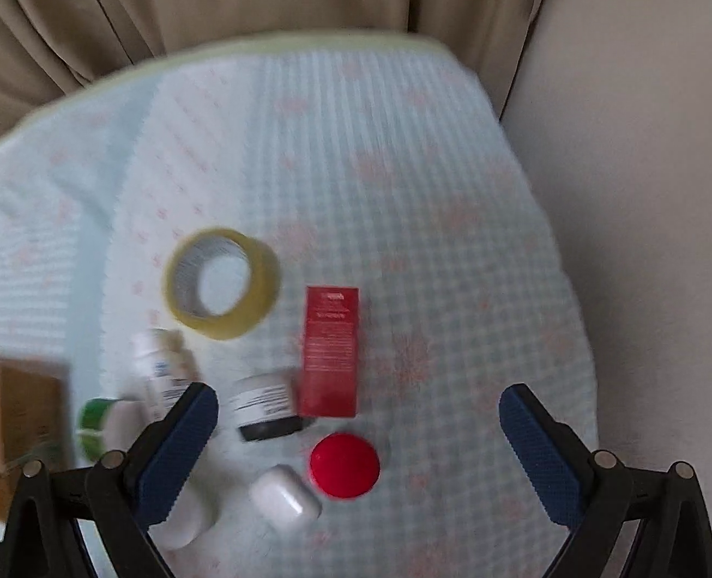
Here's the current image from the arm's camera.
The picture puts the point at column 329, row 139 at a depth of 34.2 centimeters.
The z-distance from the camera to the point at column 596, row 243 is 38.5 centimeters.
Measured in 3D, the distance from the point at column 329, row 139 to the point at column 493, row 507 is 39.8 centimeters.
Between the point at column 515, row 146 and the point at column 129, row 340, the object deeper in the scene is the point at column 515, row 146.
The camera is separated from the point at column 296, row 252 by 29.6 centimeters.
